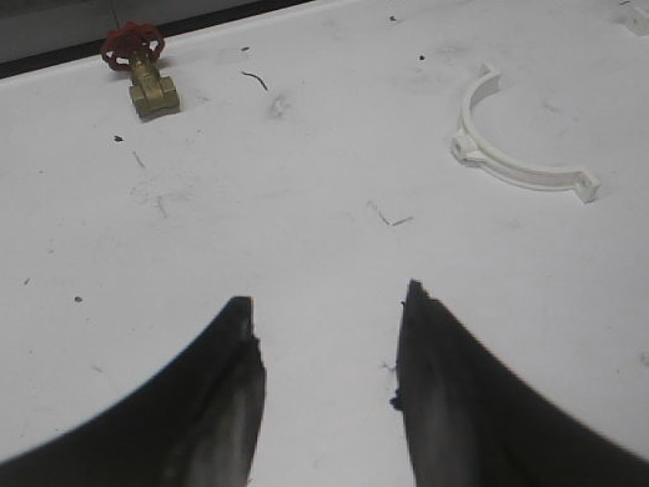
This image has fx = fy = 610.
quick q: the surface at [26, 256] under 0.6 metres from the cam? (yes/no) Yes.
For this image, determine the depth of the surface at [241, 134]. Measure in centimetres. About 48.3 centimetres.
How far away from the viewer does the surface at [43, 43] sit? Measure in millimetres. About 518 millimetres.
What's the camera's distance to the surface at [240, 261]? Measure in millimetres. About 411 millimetres.
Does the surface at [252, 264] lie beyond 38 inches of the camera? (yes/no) No.
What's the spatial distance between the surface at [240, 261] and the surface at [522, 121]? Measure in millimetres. About 257 millimetres.
